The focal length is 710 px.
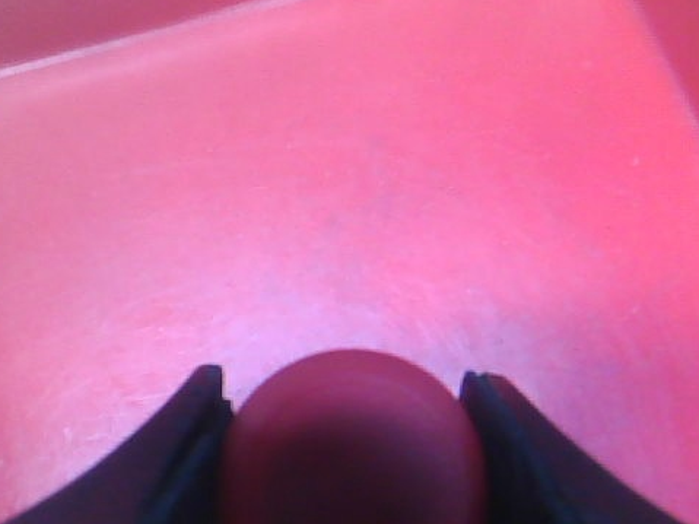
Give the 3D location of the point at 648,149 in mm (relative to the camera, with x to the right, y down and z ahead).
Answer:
(85, -32, 205)

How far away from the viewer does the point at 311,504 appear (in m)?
0.10

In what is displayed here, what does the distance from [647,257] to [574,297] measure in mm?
24

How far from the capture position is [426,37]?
0.21 meters

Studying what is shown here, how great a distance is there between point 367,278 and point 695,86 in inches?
4.30

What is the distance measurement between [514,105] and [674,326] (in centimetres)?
7.5

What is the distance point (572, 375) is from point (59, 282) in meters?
0.14

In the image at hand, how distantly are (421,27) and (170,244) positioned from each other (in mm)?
98

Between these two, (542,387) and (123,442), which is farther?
(542,387)

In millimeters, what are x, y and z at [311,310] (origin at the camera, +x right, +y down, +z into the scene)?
(-10, 13, 187)

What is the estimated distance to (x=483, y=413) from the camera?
107 millimetres

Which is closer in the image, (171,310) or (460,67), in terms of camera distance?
(171,310)

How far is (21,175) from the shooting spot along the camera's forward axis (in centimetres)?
19.5

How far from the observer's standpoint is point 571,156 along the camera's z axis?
20.3 centimetres

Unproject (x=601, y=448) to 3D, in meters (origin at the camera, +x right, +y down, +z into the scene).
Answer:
(0.063, 0.047, 0.180)

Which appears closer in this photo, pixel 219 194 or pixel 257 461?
pixel 257 461

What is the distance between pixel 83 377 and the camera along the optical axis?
0.18m

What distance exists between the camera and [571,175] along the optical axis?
20.1 centimetres

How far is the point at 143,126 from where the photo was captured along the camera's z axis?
0.20 meters

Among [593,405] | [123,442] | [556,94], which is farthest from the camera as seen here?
[556,94]

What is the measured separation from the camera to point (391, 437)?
99mm

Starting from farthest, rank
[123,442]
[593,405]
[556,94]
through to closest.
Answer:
1. [556,94]
2. [593,405]
3. [123,442]
